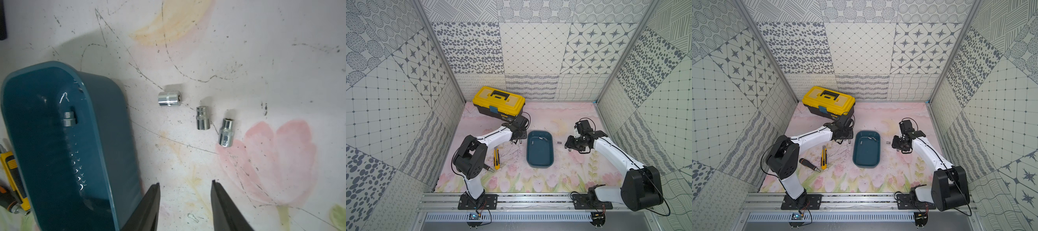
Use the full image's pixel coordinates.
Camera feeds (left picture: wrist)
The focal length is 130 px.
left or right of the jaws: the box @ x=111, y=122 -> left
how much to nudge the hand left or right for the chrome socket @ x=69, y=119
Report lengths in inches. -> left: 7.9
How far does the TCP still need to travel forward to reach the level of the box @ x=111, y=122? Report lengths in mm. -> 72
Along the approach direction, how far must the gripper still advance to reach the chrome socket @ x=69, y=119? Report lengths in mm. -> 139
